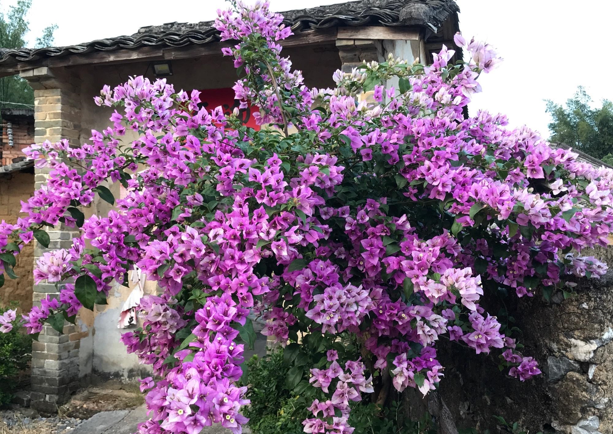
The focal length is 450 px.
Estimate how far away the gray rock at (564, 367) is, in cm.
231.8
